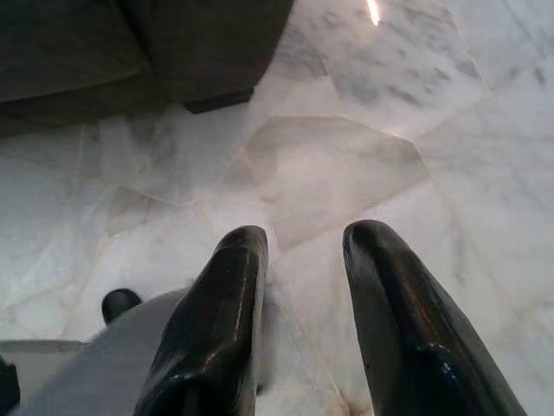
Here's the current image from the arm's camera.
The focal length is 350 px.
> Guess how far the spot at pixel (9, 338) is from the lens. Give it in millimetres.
613 millimeters.
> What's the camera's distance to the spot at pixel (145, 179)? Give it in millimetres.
672 millimeters.
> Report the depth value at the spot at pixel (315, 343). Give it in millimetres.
631 millimeters.
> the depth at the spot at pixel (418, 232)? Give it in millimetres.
679 millimeters.
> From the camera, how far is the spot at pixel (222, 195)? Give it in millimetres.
673 millimeters.
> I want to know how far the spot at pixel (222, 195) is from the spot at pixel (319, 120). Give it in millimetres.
249 millimeters.
